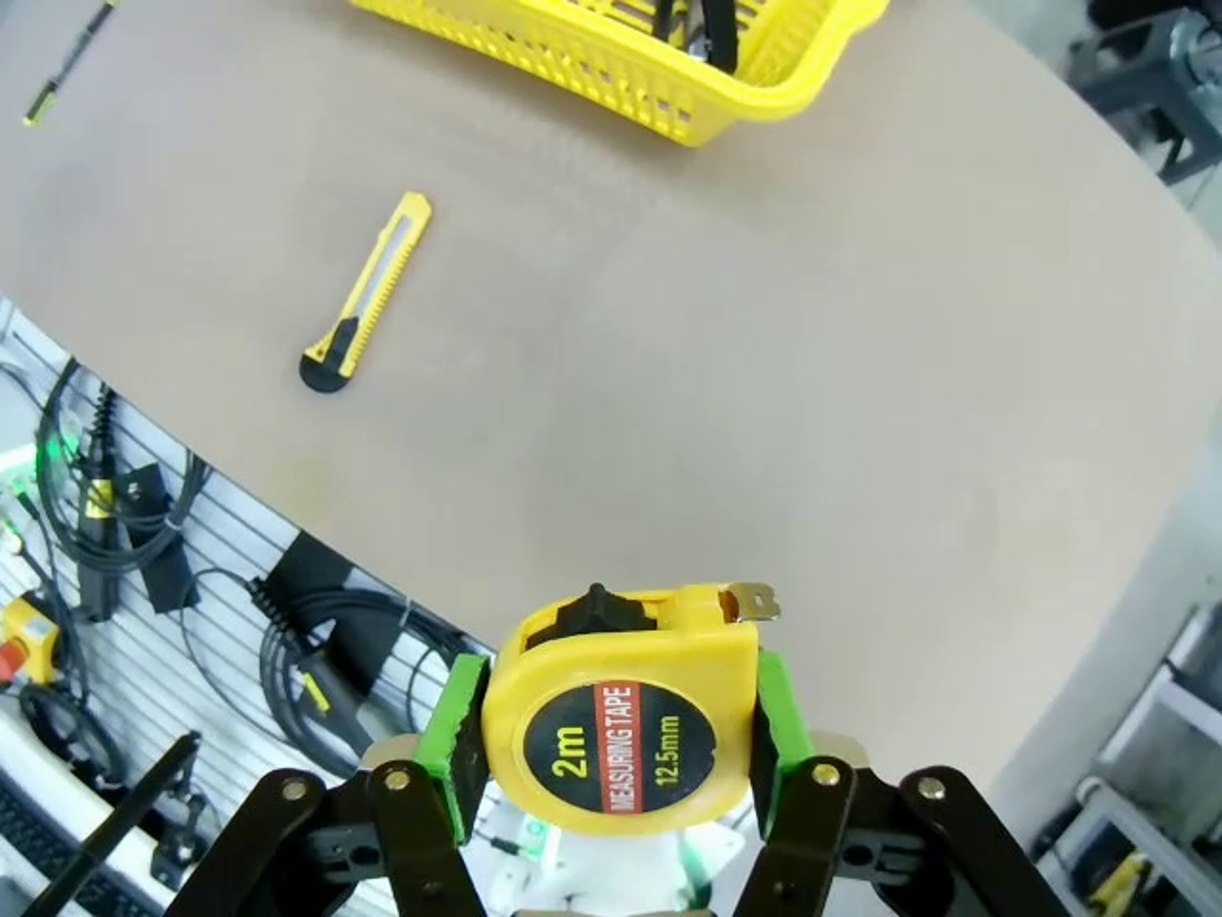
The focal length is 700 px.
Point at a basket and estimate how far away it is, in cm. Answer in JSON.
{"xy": [600, 29], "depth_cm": 23.0}
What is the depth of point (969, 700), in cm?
47.6
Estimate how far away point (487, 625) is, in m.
0.466
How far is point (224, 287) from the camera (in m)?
0.429
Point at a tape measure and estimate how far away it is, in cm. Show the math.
Position in the image: (621, 696)
Edge pixels: (481, 711), (754, 707)
Size in the image = √((754 − 481)² + (711 − 707)²) = 273 px
True size ≈ 5.0 cm
Depth = focal length × true size ÷ size in the image = 700 × 5.0 ÷ 273 = 12.8 cm
